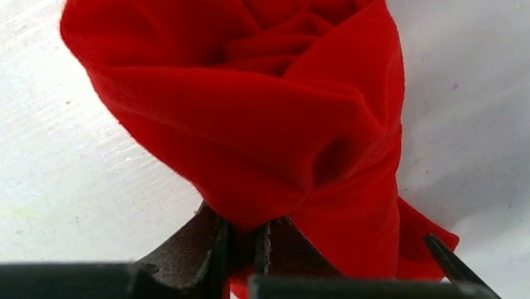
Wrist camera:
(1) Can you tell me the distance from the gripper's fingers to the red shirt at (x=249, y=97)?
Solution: approx. 60 millimetres
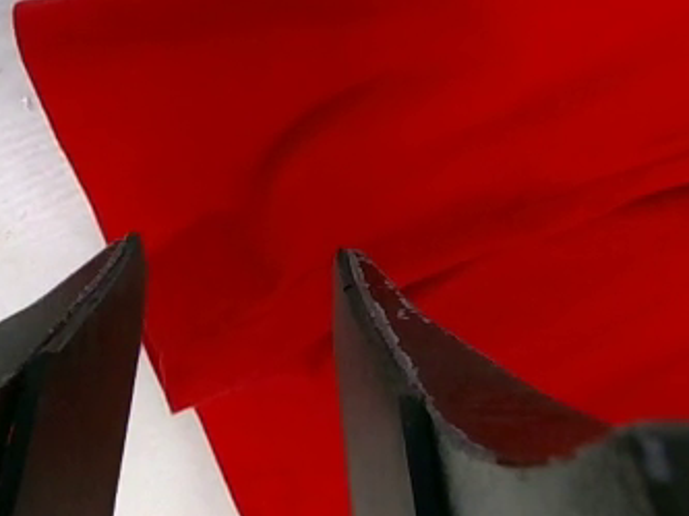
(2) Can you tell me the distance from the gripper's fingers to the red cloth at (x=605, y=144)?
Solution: approx. 142 millimetres
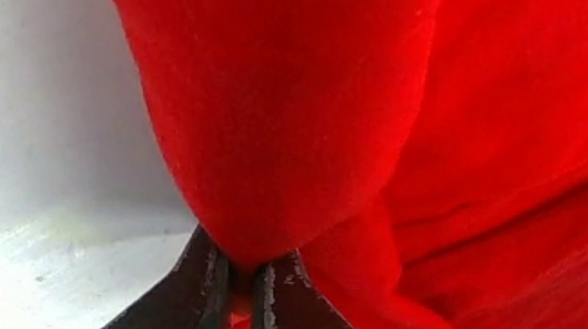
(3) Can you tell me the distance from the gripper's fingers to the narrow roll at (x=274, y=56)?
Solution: approx. 53 millimetres
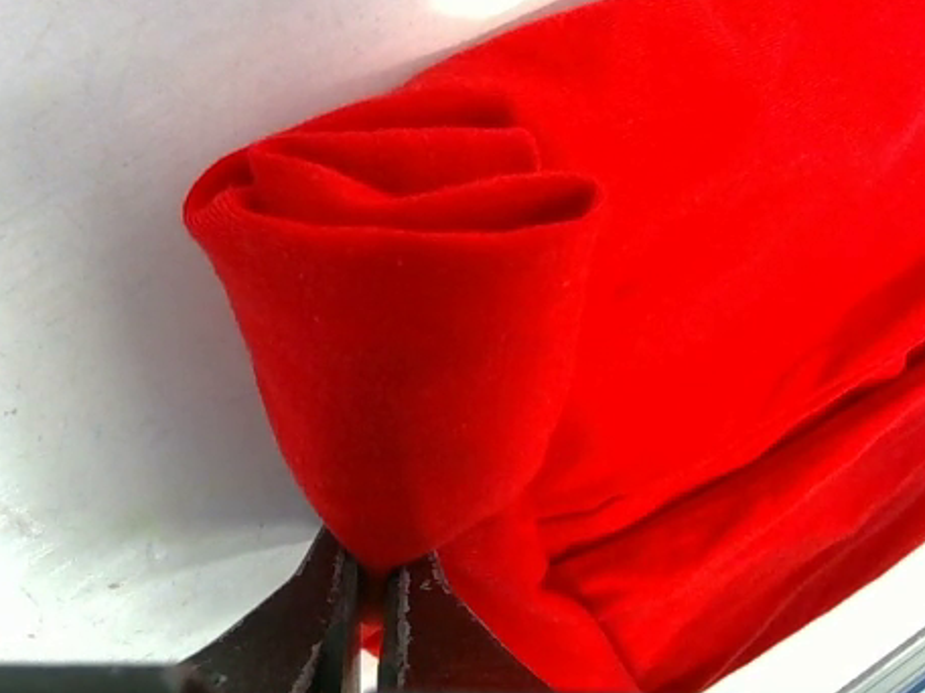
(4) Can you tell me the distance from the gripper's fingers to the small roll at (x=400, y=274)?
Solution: approx. 64 millimetres
